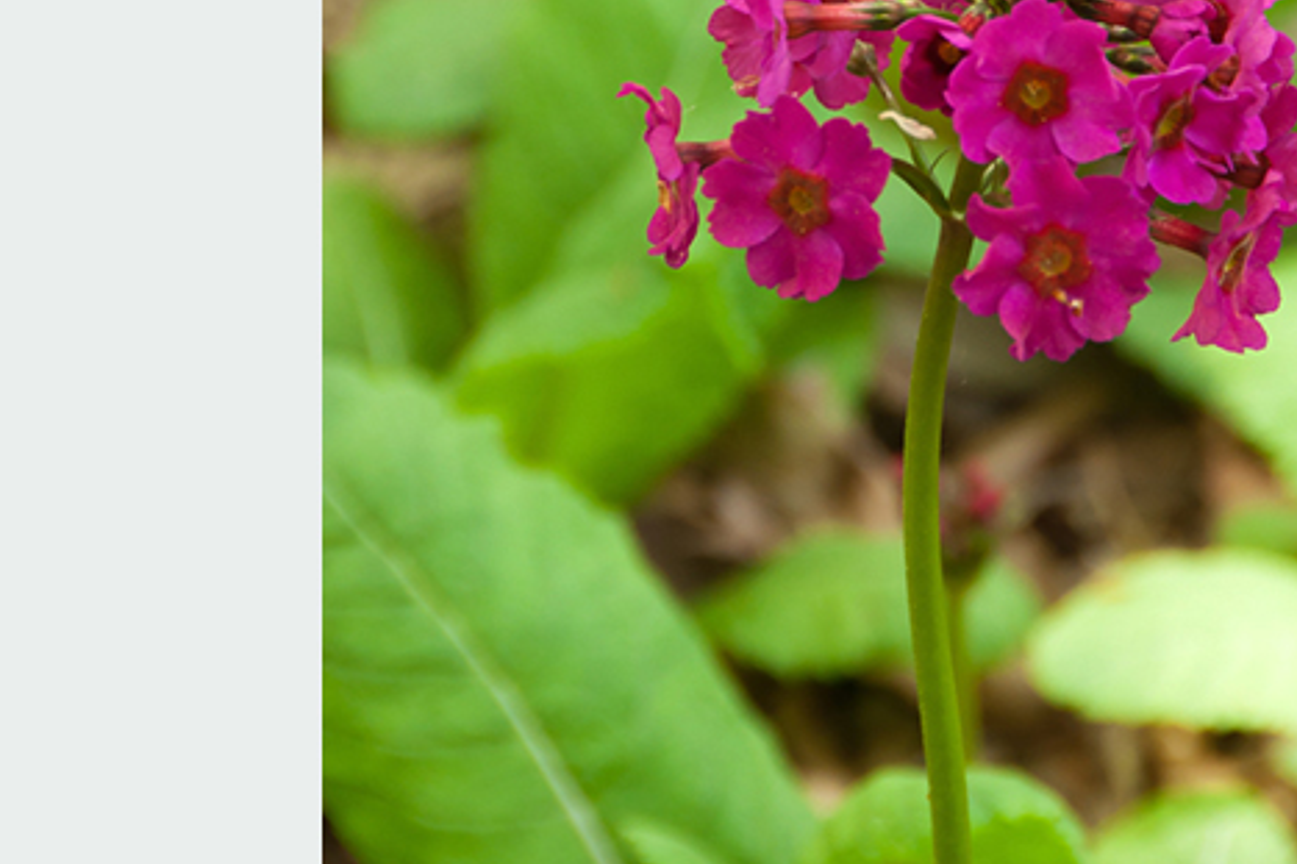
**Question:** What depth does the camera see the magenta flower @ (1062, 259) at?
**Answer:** 27.6 cm.

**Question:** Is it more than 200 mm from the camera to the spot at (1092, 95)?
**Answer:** Yes.

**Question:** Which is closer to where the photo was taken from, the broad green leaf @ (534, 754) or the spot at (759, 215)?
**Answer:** The spot at (759, 215).

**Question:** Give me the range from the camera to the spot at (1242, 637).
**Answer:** 48.9 cm.

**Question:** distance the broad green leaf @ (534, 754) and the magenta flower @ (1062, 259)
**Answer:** 15.8 cm.

